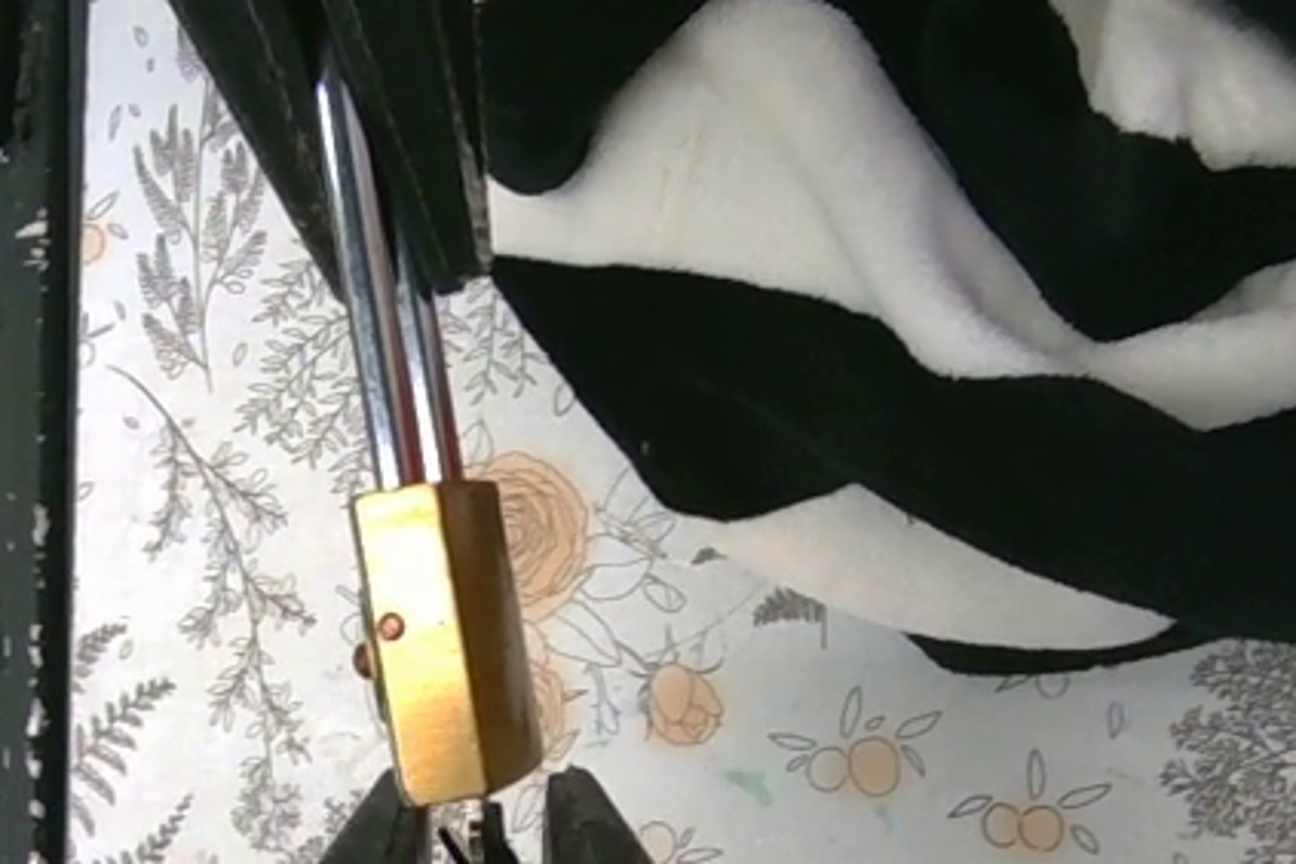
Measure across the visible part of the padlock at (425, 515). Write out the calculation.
Real size ≈ 5.4 cm
Endpoints: (375, 170), (467, 797)
Size in pixels = √((467 - 375)² + (797 - 170)²) = 634 px
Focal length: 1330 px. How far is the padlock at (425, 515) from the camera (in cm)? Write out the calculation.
Depth = focal length · real size / size in pixels = 1330 · 5.4 / 634 = 11.3 cm
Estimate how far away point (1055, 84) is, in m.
0.222
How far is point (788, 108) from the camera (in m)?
0.232
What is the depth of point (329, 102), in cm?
11.0
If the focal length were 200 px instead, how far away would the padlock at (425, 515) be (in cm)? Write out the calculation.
Depth = focal length · real size / size in pixels = 200 · 5.4 / 634 = 1.7 cm
